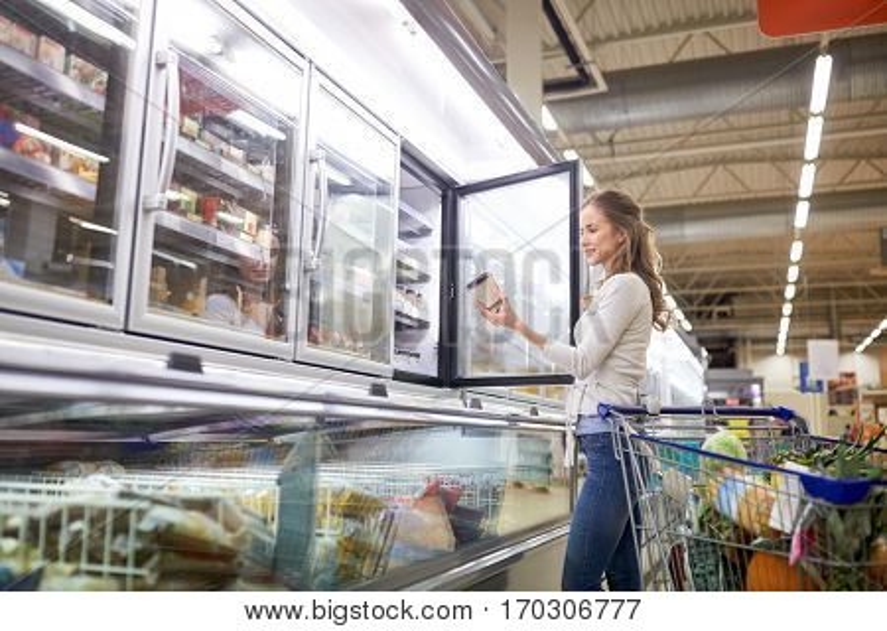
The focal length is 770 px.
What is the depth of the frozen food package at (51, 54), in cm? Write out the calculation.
Opposite edges: (39, 37), (63, 71)
Actual size ≈ 10.7 cm
Size in the image = sqrt((63 - 39)^2 + (71 - 37)^2) = 42 px
Distance = focal length * actual size / size in the image = 770 * 10.7 / 42 = 196.2 cm
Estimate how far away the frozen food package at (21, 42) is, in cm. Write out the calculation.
Opposite edges: (7, 31), (36, 47)
Actual size ≈ 8.5 cm
Size in the image = sqrt((36 - 7)^2 + (47 - 31)^2) = 33 px
Distance = focal length * actual size / size in the image = 770 * 8.5 / 33 = 198.3 cm
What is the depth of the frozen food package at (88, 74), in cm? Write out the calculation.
Opposite edges: (68, 63), (106, 85)
Actual size ≈ 12.1 cm
Size in the image = sqrt((106 - 68)^2 + (85 - 63)^2) = 44 px
Distance = focal length * actual size / size in the image = 770 * 12.1 / 44 = 211.8 cm
